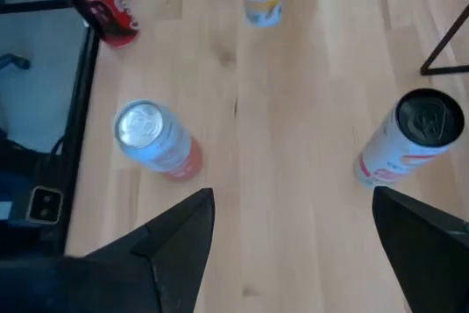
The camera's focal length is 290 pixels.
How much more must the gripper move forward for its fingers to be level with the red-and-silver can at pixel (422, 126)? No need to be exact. 133 mm
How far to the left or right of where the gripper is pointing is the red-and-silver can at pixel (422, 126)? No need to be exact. 117 mm right
